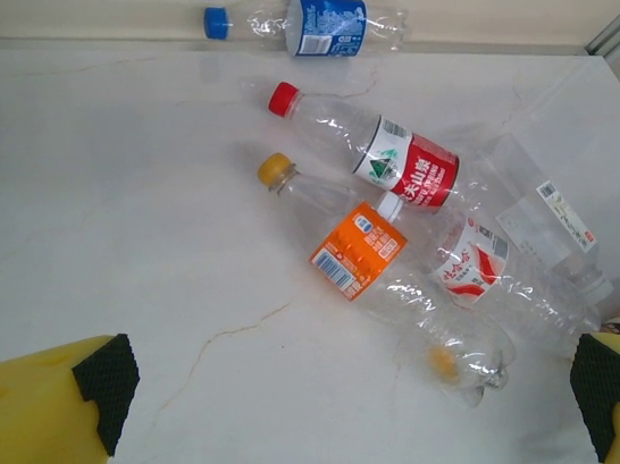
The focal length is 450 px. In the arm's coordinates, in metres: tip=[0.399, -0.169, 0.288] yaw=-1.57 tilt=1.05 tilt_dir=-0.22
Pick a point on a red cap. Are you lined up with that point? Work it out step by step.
Red cap: pixel (281, 101)
Going straight down, the gripper lands at: (218, 437)
Error right in the image ≈ 0.015 m
Error up in the image ≈ 0.276 m
Image right, in the arm's axes = (cos(yaw), sin(yaw)) = (cos(-1.57), sin(-1.57)) = (0.001, -1.000)
Image up, in the arm's axes = (-sin(yaw), cos(yaw)) = (1.000, 0.001)
Move = error right * image right + error up * image up = 0.015 * (0.001, -1.000) + 0.276 * (1.000, 0.001) = (0.276, -0.015) m
New position = tip + move = (0.399, -0.169) + (0.276, -0.015) = (0.675, -0.184) m
Distance to move = sqrt(0.276^2 + (-0.015)^2) = 0.276 m
Lined up (within 0.02 m)? 0.276 >= 0.02, so no
